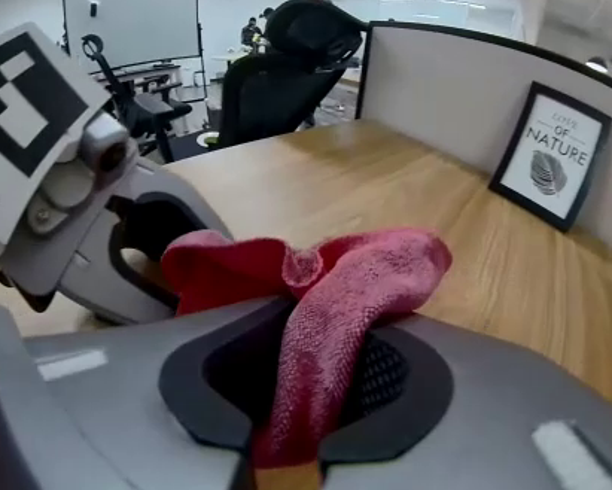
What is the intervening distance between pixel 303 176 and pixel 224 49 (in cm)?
543.7

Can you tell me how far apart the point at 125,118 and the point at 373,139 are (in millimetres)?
2033

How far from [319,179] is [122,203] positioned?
231 millimetres

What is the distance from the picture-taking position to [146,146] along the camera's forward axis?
169.4 centimetres

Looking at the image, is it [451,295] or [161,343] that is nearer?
[161,343]

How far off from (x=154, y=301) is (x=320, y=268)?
0.093 meters

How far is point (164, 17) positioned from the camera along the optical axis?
3.655ft

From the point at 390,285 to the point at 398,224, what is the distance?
0.534 ft

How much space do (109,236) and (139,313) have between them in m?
0.045

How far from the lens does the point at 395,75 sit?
381 millimetres

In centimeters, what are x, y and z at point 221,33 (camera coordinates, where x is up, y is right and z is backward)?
(429.5, -190.1, -322.2)

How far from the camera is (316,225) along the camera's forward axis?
0.768 ft

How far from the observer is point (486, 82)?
25.9 centimetres

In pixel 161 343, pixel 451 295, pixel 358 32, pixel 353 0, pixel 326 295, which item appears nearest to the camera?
pixel 161 343

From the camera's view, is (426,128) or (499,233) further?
(426,128)

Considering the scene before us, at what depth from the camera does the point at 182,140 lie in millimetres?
1052

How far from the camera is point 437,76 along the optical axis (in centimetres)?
31.8

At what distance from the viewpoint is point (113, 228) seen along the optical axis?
10.7 cm

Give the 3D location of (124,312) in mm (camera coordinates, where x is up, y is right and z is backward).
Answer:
(-39, -92, -101)

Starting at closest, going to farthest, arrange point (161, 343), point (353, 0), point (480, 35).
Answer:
point (161, 343), point (480, 35), point (353, 0)

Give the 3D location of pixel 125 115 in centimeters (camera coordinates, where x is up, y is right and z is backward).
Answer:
(95.4, -150.0, -134.3)

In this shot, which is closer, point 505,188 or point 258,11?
point 505,188

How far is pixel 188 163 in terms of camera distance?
0.308 meters
